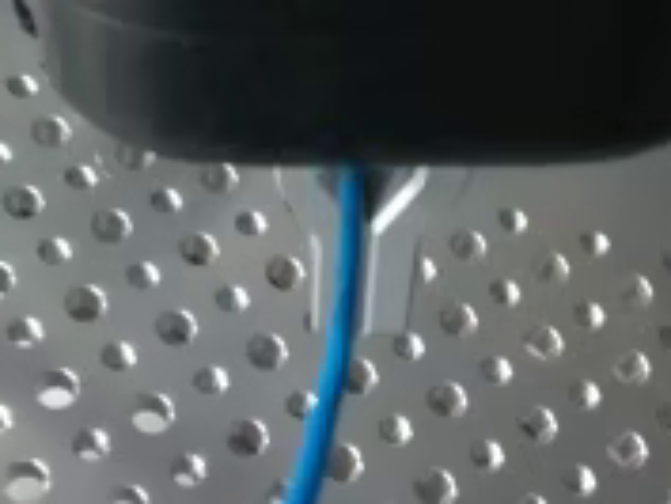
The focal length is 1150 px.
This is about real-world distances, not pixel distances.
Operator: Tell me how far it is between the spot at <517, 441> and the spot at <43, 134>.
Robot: 12.5 centimeters
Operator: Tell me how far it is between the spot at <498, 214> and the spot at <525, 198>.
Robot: 0.8 centimeters
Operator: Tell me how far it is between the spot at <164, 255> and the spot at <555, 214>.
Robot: 8.8 centimeters
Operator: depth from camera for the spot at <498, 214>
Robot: 26.2 centimeters
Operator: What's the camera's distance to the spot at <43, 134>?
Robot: 25.9 centimeters
